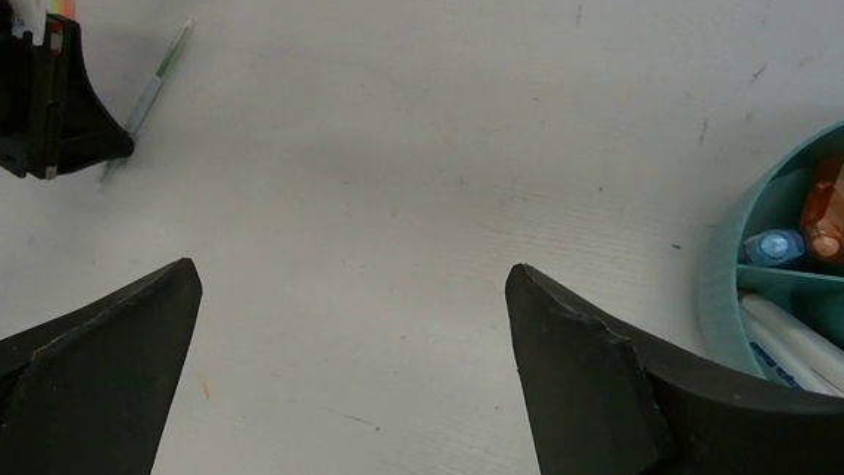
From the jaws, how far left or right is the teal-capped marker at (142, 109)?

17.7 centimetres left

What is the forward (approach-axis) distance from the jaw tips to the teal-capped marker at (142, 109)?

~26.0 centimetres

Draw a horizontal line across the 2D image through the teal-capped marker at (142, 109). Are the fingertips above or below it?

below

